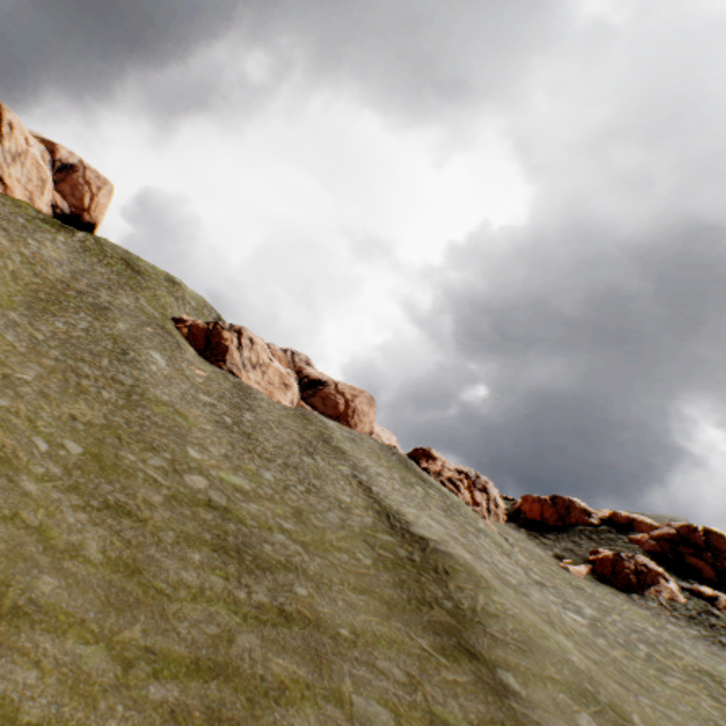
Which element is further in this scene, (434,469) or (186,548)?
(434,469)

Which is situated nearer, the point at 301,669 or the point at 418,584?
the point at 301,669

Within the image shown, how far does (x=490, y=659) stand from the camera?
1920 cm

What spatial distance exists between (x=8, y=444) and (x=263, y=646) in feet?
37.7

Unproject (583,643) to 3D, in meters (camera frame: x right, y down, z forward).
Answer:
(10.60, 13.76, 27.65)

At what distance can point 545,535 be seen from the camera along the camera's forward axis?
59118 millimetres

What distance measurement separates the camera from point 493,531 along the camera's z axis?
45.4m

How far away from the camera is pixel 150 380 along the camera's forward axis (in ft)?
108

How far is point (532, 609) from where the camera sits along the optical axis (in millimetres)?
28157

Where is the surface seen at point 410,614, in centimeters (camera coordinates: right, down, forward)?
(168, 958, 2065)

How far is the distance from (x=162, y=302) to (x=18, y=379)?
41.4m

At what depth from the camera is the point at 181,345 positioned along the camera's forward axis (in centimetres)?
4900

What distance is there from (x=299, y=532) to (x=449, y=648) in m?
7.94

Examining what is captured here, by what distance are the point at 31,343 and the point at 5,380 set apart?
6.82m

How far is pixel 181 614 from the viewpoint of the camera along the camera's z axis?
14.6 meters

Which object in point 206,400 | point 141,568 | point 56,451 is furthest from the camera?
point 206,400

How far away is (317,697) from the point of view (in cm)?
1370

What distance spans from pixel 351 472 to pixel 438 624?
1712 centimetres

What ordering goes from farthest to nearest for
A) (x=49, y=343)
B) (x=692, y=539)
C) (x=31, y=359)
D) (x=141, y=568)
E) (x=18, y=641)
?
(x=692, y=539)
(x=49, y=343)
(x=31, y=359)
(x=141, y=568)
(x=18, y=641)

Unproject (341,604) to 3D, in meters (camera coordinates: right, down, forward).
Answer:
(-0.86, 8.62, 19.01)

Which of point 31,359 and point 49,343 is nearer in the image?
point 31,359

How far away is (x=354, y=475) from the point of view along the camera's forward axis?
1438 inches

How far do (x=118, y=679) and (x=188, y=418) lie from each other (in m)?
21.1
